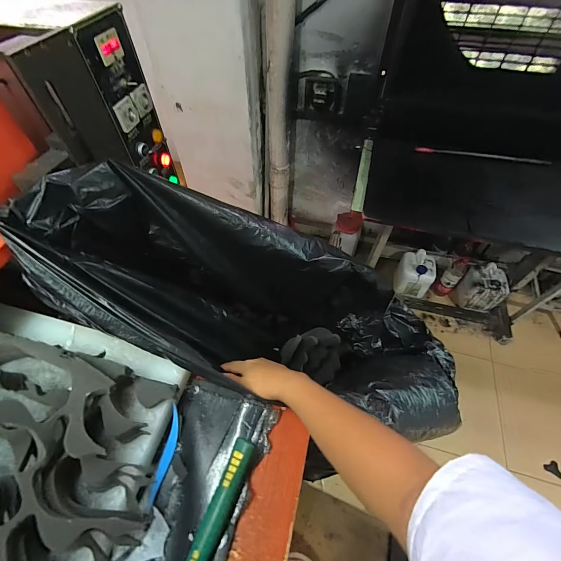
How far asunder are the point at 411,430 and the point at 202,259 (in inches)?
21.95

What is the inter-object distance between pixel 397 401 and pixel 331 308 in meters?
0.514

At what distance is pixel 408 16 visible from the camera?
3.577 ft

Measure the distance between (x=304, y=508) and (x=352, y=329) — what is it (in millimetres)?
695

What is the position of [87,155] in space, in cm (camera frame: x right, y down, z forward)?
(-34.5, -22.4, 54.0)

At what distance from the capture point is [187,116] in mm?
1418

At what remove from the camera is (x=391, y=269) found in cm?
181.1

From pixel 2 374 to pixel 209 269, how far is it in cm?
40.6

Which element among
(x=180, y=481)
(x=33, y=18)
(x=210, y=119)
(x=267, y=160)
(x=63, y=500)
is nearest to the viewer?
(x=63, y=500)

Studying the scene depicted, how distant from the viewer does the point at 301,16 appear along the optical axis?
114.1 cm

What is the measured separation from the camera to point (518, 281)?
5.204 ft

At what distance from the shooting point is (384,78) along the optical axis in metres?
1.249

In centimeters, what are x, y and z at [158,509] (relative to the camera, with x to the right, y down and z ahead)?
(-16.7, 31.4, 41.2)

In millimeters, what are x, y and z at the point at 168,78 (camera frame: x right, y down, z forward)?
(-479, -864, 1291)

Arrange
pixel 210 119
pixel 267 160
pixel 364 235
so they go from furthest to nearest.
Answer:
1. pixel 364 235
2. pixel 267 160
3. pixel 210 119

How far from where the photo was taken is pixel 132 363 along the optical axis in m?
0.494

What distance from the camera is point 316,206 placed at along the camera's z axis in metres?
1.881

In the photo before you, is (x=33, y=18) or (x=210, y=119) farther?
(x=210, y=119)

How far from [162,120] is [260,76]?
0.509m

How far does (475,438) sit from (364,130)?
1582 millimetres

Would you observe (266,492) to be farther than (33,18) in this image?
No

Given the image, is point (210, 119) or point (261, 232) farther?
point (210, 119)

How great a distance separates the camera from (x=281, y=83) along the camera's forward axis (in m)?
1.234
